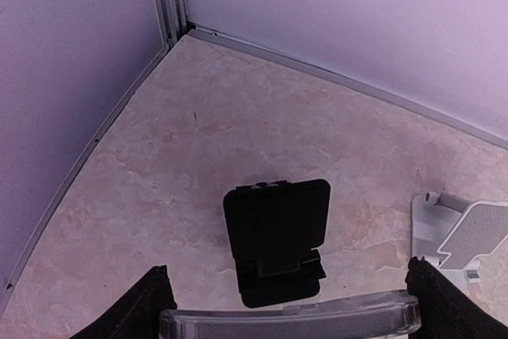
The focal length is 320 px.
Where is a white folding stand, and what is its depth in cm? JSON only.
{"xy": [454, 231], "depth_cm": 22.6}
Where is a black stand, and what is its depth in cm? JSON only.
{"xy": [277, 219], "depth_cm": 20.4}
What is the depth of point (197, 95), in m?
0.376
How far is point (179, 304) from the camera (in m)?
0.246
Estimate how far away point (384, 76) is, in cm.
41.7
